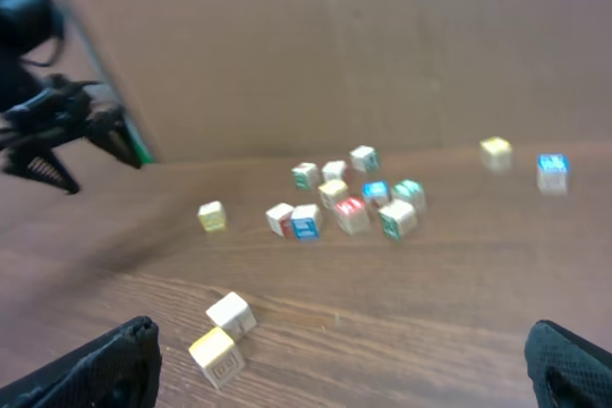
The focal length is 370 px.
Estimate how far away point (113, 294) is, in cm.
45.6
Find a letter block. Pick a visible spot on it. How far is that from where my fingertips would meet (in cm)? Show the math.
Where the fingertips would meet: pixel (350, 337), depth ≈ 9.5 cm
Letter block: pixel (343, 206), depth ≈ 45.3 cm
Ahead = object depth - fingertip depth = 45.3 - 9.5 = 35.8 cm
Right of the fingertips ≈ -0.9 cm
Down from the fingertips ≈ -3.0 cm
Straight-line distance = √(ahead² + right² + down²) = √(35.8² + (-0.9)² + (-3.0)²) = 35.9 cm
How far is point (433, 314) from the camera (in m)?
0.31
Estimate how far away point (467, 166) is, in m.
0.54
